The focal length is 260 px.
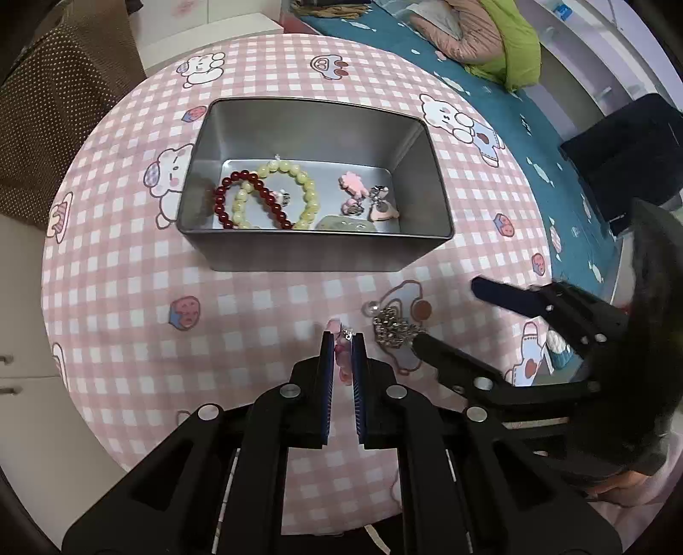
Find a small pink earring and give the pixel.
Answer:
(342, 357)

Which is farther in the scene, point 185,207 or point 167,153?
point 167,153

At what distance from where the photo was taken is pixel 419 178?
165 millimetres

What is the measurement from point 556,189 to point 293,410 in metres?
1.196

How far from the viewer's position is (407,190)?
0.186 m

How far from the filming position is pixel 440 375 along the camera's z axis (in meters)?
0.115

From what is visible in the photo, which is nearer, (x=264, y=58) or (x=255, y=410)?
(x=255, y=410)

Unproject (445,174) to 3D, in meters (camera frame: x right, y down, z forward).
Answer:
(0.102, -0.099, 0.233)

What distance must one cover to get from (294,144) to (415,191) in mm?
95

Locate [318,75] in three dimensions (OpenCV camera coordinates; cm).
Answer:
(-2.7, -22.5, 23.2)

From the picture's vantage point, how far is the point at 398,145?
0.594 feet

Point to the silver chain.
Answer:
(395, 330)

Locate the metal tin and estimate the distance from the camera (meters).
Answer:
[299, 256], 0.145 meters

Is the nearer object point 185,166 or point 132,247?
point 132,247

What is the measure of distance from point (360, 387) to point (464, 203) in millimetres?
213

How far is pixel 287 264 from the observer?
0.517 feet

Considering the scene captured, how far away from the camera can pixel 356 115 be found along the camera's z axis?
0.493ft

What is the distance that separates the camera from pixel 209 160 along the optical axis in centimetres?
14.0

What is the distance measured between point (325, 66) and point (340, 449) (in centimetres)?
37.9

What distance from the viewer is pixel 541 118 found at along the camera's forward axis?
96.9 cm
